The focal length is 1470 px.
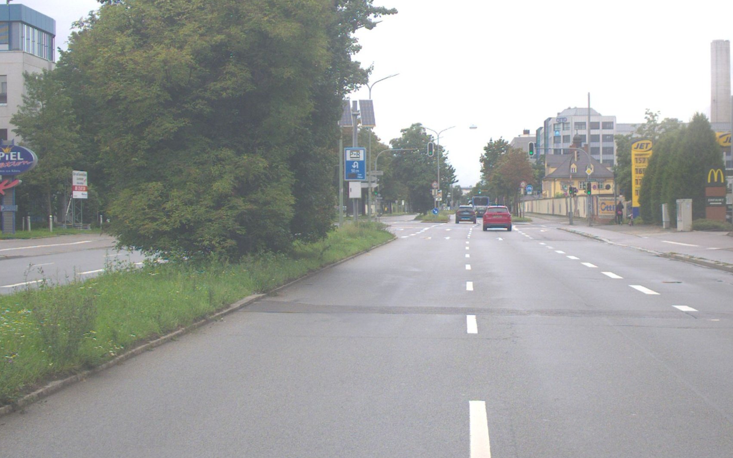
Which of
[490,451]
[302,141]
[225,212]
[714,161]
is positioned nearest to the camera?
[490,451]

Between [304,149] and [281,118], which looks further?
[304,149]

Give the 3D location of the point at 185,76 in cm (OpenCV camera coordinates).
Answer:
(-312, -260, 2533)

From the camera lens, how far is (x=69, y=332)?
12.3 metres

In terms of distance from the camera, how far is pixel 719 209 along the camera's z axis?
3104 inches

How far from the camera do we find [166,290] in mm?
19522

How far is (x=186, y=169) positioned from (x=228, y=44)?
232 cm

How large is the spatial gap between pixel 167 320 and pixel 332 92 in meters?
16.1

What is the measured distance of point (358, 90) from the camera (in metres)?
33.1

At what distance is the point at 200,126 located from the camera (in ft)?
83.5

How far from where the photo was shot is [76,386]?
11.7 metres

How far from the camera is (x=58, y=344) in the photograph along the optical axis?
12146mm

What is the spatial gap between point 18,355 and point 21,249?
47.0 metres

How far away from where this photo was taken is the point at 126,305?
1651 centimetres

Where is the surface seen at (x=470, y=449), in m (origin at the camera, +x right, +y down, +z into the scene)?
(0.66, 1.38, 9.32)

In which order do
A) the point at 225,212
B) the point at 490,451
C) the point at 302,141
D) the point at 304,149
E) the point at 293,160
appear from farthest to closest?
the point at 304,149
the point at 302,141
the point at 293,160
the point at 225,212
the point at 490,451

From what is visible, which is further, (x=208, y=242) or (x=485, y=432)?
(x=208, y=242)

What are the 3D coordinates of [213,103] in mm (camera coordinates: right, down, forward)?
(-2969, -2412, 28550)

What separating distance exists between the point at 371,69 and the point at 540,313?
40.9ft

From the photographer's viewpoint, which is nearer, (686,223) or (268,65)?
(268,65)

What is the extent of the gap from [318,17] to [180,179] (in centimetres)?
373

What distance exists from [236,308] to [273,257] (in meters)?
9.48

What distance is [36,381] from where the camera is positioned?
35.7ft
